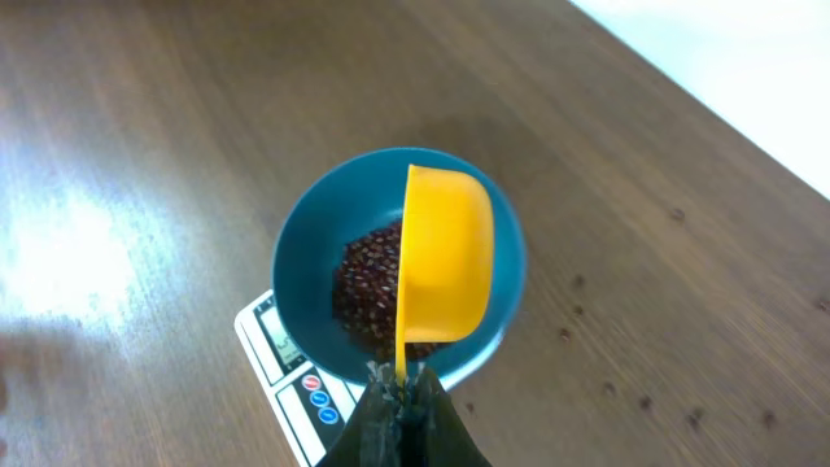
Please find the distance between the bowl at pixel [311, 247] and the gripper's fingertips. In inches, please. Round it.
10 inches
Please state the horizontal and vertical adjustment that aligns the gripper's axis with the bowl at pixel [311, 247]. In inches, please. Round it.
left by 3 inches and down by 3 inches
